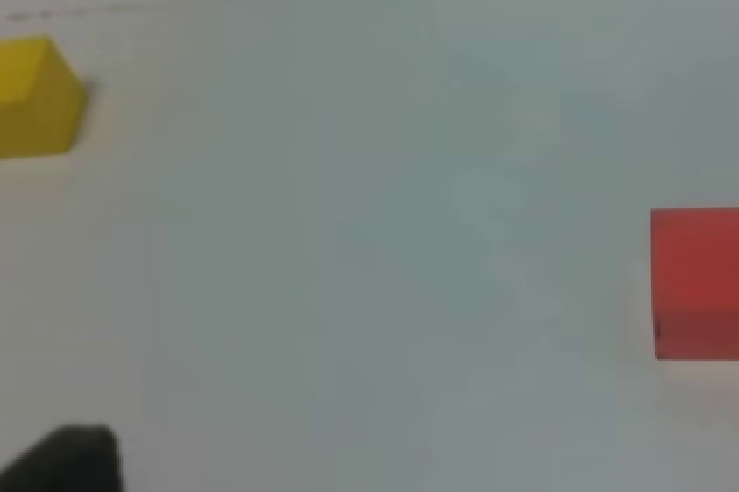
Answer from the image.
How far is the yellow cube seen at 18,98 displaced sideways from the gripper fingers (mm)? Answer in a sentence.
The side-to-side move that centers the gripper on the yellow cube seen at 18,98 is 177 mm left.

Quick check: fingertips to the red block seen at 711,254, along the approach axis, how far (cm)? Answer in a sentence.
Along the gripper's pointing direction, the red block seen at 711,254 lies ahead of the fingertips by 22.2 cm.

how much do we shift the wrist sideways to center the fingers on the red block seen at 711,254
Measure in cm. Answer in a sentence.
The lateral move that lines the hand up with the red block seen at 711,254 is 9.2 cm right.

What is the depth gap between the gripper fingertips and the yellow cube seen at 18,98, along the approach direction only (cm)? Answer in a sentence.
Counting only the direction the gripper points, the yellow cube seen at 18,98 is ahead of the jaw tips by 34.5 cm.

